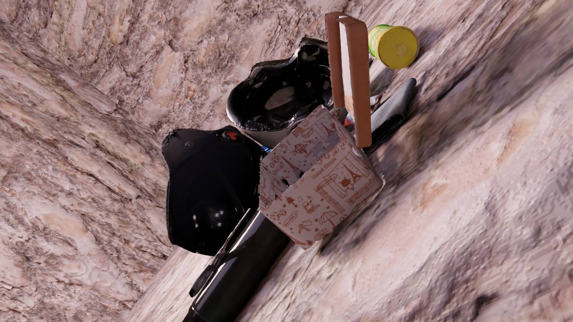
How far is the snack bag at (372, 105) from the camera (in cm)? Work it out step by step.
Edge pixels: (343, 124), (382, 96)
Real size across the view ≈ 8.2 cm
Size in pixels = √((382 - 343)² + (124 - 96)²) = 48 px
Focal length ≈ 410 px
Depth = focal length × real size / size in pixels = 410 × 8.2 / 48 = 70.0 cm
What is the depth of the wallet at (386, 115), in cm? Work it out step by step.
Edge pixels: (415, 78), (365, 153)
Real size across the view ≈ 13.0 cm
Size in pixels = √((415 - 365)² + (153 - 78)²) = 90 px
Depth = focal length × real size / size in pixels = 410 × 13.0 / 90 = 59.2 cm
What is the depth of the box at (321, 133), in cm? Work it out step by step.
Edge pixels: (367, 28), (278, 227)
Real size across the view ≈ 27.3 cm
Size in pixels = √((367 - 278)² + (227 - 28)²) = 218 px
Depth = focal length × real size / size in pixels = 410 × 27.3 / 218 = 51.3 cm
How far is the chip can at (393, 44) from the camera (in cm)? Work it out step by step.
Edge pixels: (368, 46), (419, 46)
Real size across the view ≈ 9.9 cm
Size in pixels = 419 - 368 = 51 px
Depth = focal length × real size / size in pixels = 410 × 9.9 / 51 = 79.6 cm
